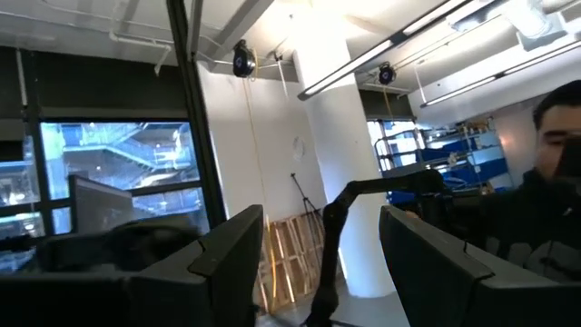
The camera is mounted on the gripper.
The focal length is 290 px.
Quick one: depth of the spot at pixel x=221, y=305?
About 7 cm
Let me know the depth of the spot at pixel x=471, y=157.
About 479 cm
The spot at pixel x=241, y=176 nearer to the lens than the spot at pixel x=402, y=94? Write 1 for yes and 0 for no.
1
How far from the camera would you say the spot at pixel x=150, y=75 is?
About 327 cm
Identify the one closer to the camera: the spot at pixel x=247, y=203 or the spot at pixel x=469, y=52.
The spot at pixel x=247, y=203
